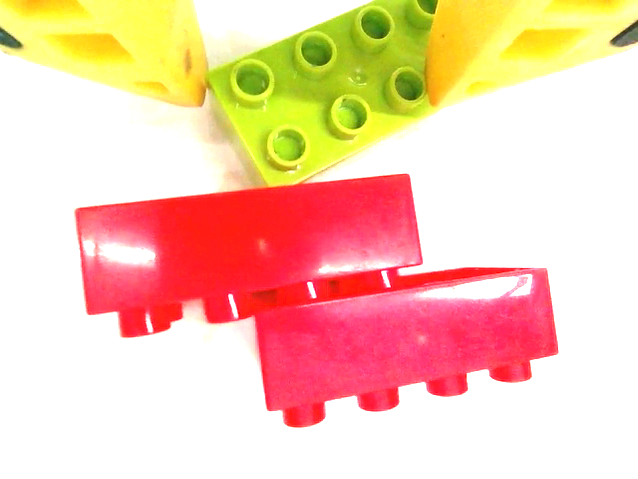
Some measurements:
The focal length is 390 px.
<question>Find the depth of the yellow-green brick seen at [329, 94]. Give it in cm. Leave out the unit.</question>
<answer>9.3</answer>
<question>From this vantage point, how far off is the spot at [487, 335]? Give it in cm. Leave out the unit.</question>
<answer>8.0</answer>
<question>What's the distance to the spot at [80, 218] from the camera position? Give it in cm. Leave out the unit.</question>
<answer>7.1</answer>
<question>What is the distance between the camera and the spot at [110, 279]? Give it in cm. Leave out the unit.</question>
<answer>7.0</answer>
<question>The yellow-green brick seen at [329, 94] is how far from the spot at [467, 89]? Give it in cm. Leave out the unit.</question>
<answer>3.1</answer>
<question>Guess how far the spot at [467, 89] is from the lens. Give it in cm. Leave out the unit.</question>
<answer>8.0</answer>
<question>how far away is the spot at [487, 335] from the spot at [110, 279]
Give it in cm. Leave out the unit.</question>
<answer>7.4</answer>
